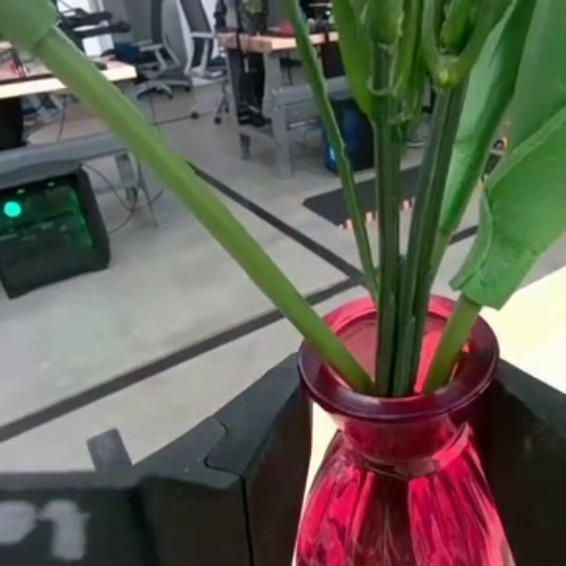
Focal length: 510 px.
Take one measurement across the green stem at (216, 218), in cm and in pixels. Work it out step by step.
Real size ~ 7.3 cm
Edge pixels: (43, 36), (370, 380)
Apparent size = sqrt((370 - 43)**2 + (380 - 36)**2) = 475 px
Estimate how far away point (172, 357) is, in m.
1.904
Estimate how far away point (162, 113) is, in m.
4.624
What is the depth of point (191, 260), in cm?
255.5
